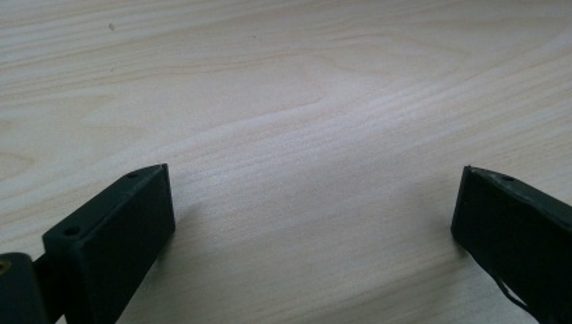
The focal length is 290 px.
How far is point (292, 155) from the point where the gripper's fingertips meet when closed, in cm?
1.2

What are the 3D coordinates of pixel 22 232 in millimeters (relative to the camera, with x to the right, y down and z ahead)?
(-90, 24, 99)

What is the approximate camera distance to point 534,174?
4.25 inches

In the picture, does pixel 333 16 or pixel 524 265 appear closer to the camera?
pixel 524 265

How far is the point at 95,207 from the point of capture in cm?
6.4

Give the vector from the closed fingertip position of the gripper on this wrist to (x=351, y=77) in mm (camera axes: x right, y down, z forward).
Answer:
(19, -45, 16)

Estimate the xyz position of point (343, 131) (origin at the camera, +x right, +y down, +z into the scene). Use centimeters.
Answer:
(2.3, -1.2, 11.7)

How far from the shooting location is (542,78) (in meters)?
0.13

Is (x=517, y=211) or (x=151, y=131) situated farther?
(x=151, y=131)

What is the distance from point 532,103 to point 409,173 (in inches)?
2.61

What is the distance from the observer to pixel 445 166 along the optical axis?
0.11 m

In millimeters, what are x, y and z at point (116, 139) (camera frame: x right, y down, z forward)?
(-67, -9, 116)

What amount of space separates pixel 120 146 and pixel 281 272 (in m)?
0.08

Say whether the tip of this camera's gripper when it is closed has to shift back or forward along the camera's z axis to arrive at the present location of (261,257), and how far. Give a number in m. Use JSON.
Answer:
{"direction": "back", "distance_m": 0.018}

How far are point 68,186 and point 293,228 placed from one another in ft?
0.28

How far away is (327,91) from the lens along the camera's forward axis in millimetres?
126

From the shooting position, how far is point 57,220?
0.329 ft

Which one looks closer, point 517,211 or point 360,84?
point 517,211

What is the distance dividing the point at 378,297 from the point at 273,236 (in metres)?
0.04

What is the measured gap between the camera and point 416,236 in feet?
0.32

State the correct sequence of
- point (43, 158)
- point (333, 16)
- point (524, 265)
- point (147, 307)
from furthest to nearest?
1. point (333, 16)
2. point (43, 158)
3. point (147, 307)
4. point (524, 265)

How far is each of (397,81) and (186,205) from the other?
10.1 centimetres

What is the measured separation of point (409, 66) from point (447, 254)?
3.23 inches

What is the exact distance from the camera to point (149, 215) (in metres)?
0.07

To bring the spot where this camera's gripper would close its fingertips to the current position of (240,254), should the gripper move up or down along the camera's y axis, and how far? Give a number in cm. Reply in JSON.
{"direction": "down", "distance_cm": 2.3}

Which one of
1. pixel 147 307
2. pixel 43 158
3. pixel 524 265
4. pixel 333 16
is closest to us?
pixel 524 265

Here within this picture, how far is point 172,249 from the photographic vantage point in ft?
0.32
